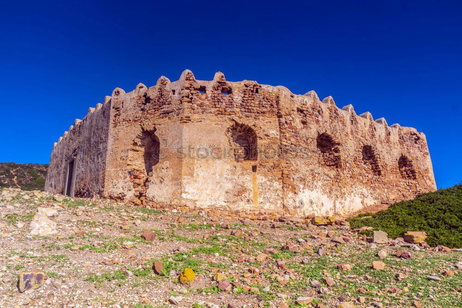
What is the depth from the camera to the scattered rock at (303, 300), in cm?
432.4
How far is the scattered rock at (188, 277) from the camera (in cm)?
479.7
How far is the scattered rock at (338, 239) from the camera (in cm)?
757.6
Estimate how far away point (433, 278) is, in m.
5.250
